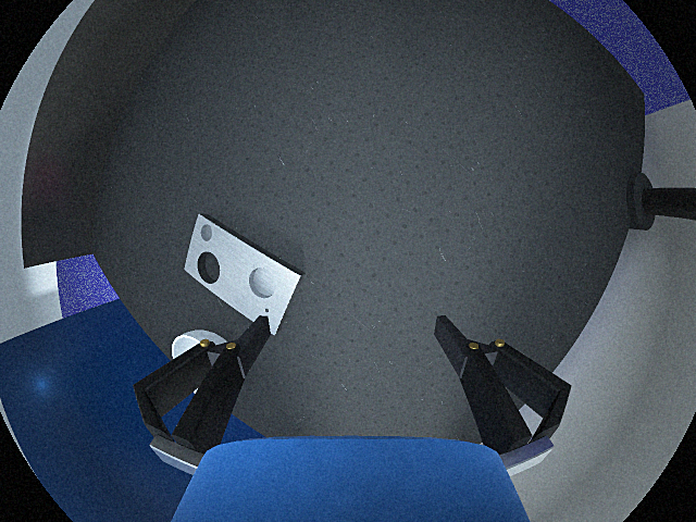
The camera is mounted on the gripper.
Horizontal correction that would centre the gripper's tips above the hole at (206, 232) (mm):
209
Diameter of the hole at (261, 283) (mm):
36
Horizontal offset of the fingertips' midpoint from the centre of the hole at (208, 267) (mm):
204
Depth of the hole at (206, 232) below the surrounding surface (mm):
8
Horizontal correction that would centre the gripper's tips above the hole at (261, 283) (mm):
121
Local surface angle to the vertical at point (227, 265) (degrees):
90
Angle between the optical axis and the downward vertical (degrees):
14
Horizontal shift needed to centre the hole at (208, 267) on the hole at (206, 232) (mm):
45
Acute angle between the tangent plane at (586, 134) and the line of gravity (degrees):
90
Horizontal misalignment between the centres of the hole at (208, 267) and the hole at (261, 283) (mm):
85
